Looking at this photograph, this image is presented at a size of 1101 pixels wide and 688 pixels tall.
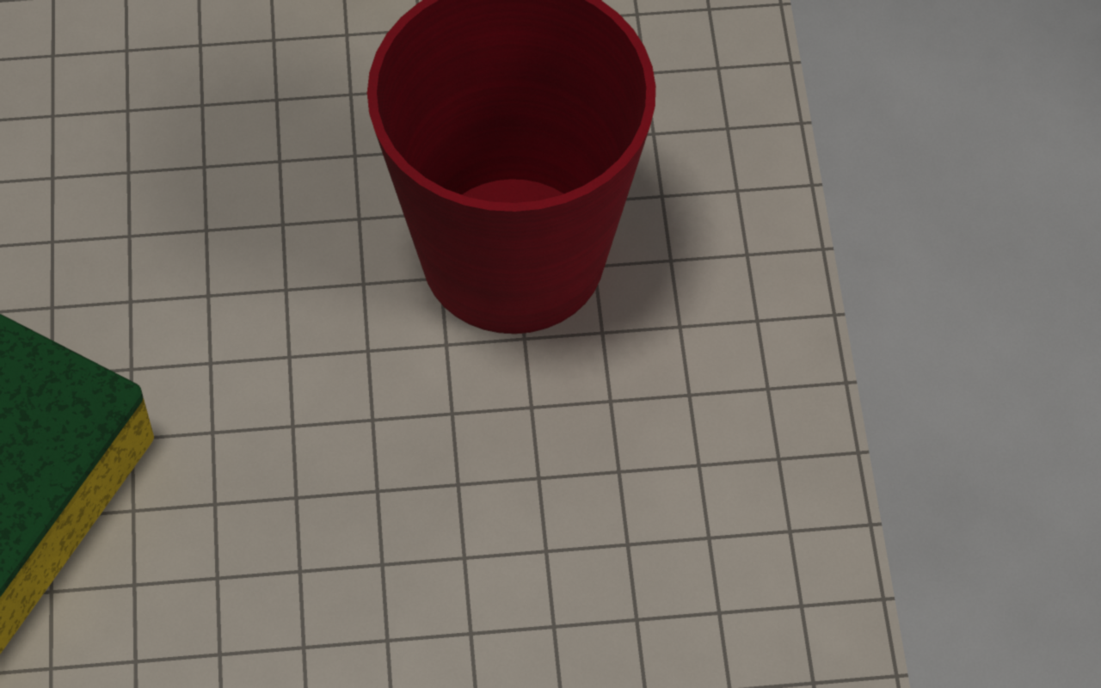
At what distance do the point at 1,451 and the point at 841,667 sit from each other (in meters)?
0.269

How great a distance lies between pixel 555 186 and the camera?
34.49 inches

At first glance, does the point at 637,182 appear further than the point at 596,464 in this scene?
Yes

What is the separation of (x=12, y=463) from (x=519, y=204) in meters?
0.177

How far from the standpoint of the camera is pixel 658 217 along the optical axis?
0.876 metres

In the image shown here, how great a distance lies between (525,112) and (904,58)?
5.86 inches

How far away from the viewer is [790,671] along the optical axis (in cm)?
79.4

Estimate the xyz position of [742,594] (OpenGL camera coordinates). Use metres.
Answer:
(0.061, -0.079, -0.807)

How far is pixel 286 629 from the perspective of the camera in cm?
80.0

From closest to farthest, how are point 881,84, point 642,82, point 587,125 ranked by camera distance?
point 642,82 < point 587,125 < point 881,84

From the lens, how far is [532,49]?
0.828 meters

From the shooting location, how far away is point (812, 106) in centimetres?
90.1

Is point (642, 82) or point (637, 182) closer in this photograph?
point (642, 82)

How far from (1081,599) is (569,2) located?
0.814 ft

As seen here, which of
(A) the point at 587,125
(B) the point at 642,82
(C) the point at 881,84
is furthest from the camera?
(C) the point at 881,84

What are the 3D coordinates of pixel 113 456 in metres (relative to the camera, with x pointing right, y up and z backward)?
(-0.137, -0.035, -0.805)

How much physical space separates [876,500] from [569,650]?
11.2 centimetres

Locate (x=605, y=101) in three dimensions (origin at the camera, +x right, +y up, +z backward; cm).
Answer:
(1.8, 7.8, -82.6)

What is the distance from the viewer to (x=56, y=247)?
86.9 cm

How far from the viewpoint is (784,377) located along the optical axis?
0.846 metres

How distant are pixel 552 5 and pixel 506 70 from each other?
0.114 feet

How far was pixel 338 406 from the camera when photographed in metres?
0.839

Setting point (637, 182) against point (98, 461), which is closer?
point (98, 461)
